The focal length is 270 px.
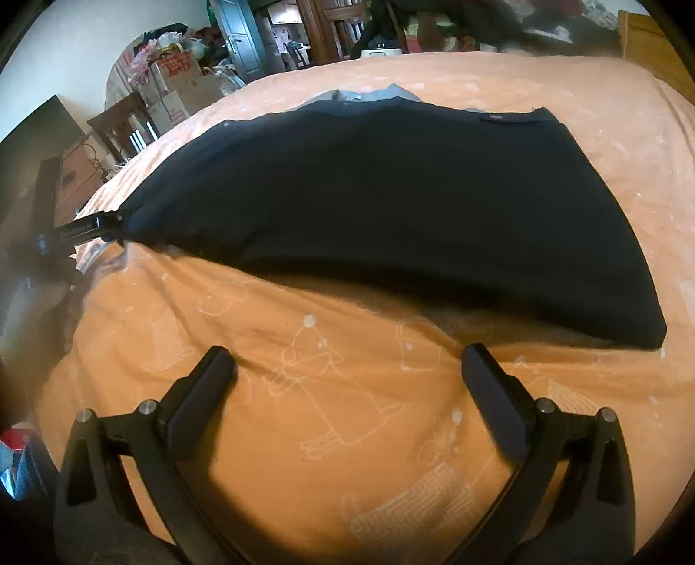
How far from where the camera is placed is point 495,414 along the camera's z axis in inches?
2.83

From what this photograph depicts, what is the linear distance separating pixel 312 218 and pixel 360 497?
0.13 m

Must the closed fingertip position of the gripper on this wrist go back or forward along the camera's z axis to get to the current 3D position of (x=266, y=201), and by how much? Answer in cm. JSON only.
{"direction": "forward", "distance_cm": 2.6}

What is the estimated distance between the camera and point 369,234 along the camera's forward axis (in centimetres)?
12.9

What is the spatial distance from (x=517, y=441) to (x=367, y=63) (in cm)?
104.1

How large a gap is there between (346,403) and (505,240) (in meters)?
0.10

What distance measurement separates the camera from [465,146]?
173 millimetres

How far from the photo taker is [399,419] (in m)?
0.08

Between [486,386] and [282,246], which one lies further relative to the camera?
[282,246]

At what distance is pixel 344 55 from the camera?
1470 millimetres

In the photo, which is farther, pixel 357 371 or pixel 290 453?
pixel 357 371

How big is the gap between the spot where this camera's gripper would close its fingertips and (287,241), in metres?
0.06

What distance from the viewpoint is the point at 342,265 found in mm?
124

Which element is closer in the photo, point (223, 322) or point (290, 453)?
point (290, 453)

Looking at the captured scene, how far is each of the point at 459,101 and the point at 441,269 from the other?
0.35 meters

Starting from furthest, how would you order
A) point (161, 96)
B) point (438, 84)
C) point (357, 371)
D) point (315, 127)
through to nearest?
1. point (161, 96)
2. point (438, 84)
3. point (315, 127)
4. point (357, 371)

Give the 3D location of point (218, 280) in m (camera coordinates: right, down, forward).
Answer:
(-0.074, 0.002, 0.141)

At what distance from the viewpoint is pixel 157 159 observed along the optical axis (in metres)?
0.47

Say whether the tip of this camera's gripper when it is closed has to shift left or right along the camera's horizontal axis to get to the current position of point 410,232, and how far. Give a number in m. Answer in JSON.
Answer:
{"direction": "right", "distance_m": 0.029}

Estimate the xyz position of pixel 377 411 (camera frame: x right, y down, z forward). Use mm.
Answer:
(10, 47, 85)

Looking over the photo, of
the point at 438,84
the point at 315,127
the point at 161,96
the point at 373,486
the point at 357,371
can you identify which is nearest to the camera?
the point at 373,486

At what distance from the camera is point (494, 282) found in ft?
0.33

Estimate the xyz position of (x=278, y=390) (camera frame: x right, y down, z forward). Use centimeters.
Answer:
(-2.7, 4.4, 9.6)

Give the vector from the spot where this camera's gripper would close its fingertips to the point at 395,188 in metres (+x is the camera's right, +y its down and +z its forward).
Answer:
(0.027, -0.088, 0.019)

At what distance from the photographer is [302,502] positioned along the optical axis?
0.06 meters

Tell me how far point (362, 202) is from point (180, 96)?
1.92 meters

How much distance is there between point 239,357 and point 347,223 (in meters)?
0.08
